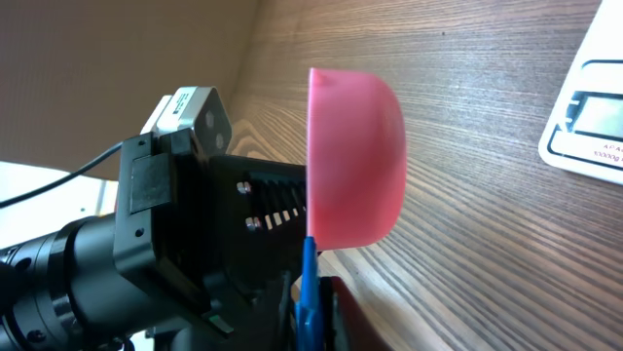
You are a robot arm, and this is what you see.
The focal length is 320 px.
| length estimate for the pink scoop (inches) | 2.6 |
